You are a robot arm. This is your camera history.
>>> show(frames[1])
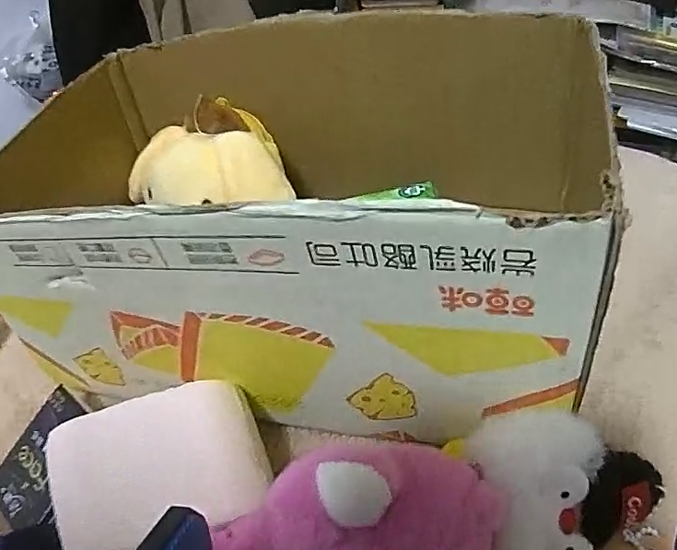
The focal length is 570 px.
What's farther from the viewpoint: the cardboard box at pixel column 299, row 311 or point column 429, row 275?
the cardboard box at pixel column 299, row 311
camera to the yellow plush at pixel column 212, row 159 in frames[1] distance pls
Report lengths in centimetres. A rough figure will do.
25 centimetres
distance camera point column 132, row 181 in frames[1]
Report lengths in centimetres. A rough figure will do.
30 centimetres
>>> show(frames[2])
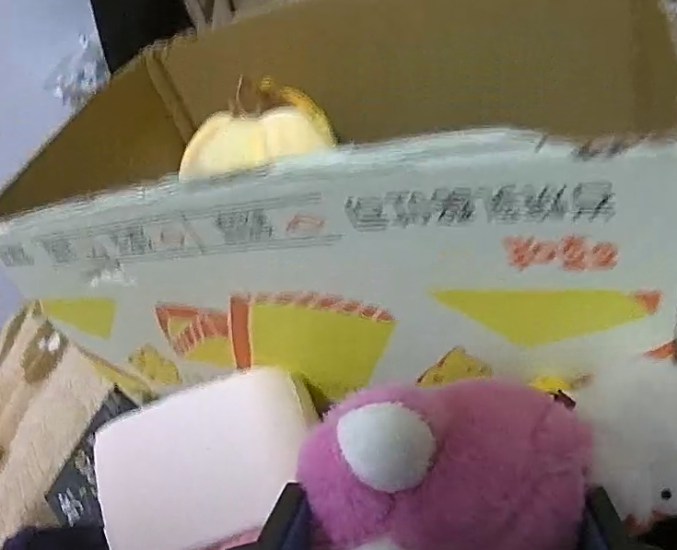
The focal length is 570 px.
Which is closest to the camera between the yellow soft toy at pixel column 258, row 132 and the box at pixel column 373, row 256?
the box
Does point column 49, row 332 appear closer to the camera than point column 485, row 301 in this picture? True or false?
false
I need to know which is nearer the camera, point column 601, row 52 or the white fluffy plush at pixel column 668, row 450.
the white fluffy plush at pixel column 668, row 450
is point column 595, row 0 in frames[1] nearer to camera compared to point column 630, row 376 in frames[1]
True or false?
false
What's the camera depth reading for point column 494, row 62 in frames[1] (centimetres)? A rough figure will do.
23 centimetres
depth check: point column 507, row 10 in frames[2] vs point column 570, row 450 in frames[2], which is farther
point column 507, row 10 in frames[2]
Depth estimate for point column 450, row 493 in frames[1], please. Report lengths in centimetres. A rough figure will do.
14 centimetres
